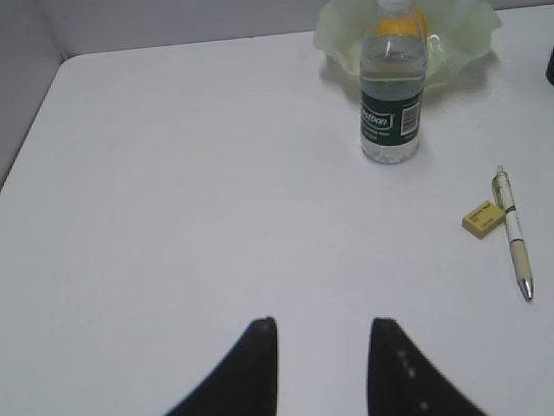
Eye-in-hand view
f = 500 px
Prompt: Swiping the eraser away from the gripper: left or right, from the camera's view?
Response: right

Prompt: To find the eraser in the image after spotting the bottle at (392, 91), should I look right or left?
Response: right

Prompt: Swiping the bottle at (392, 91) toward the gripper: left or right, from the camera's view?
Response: left

